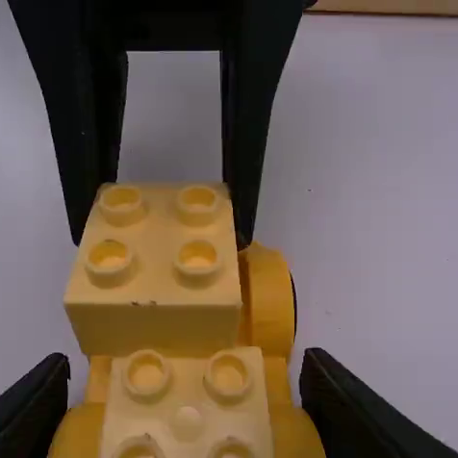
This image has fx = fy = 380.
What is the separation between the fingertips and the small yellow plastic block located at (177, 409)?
2.2 centimeters

